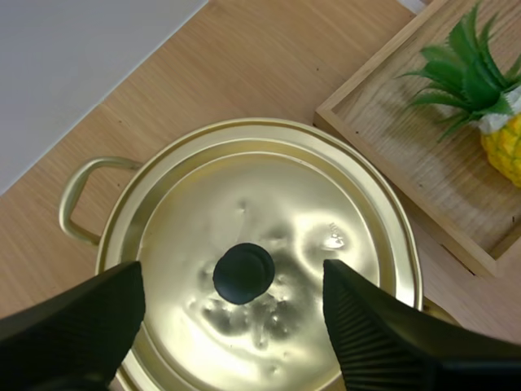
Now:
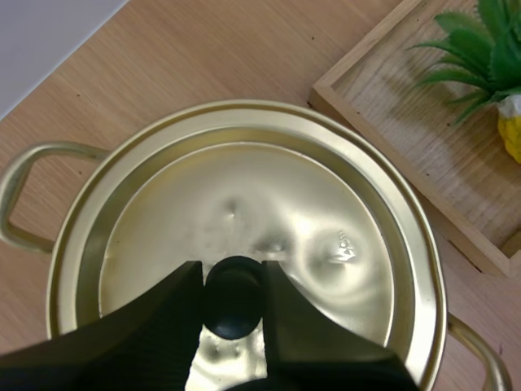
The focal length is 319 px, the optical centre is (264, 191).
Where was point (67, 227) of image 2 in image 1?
[112, 223]
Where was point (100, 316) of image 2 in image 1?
hidden
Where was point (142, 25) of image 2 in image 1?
[174, 62]
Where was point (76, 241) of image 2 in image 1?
[118, 235]
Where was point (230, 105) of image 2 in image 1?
[243, 125]
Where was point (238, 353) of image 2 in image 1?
[246, 324]
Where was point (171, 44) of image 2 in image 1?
[197, 77]
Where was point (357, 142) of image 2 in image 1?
[347, 154]
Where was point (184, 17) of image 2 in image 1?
[208, 55]
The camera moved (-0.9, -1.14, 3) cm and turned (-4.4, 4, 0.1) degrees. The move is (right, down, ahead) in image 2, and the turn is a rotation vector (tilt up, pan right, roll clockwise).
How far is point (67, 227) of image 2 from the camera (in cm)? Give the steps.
Match in image 1: (112, 223)
Lens distortion: small
With the camera's turn undone = (112, 223) rotated by (4.4, -4, -0.1) degrees = (85, 199)
Disparity in y = 199 - 227 = -28 px
Pixels from centre = 199 - 191 = 8 px
Depth = (focal length * move down - pixels from centre * move ahead) / disparity = (319 * (-1.14) - 8 * 3) / (-28) = (-363.66 - 24) / (-28) = -387.66 / (-28) = 13.8 cm
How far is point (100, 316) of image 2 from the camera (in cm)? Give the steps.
Match in image 1: hidden, so can't triangulate
Estimated depth ~ 14.5 cm
